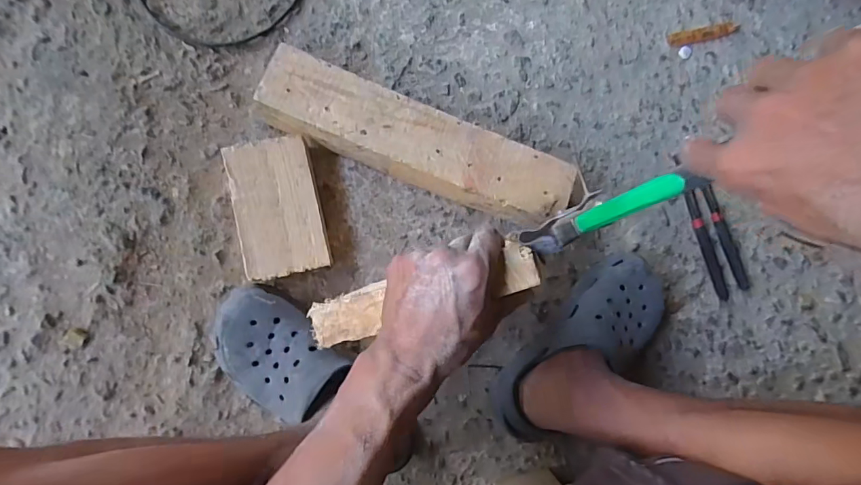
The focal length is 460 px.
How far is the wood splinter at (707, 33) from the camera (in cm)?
70.1
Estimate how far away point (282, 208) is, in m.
0.56
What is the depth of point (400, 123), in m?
0.55
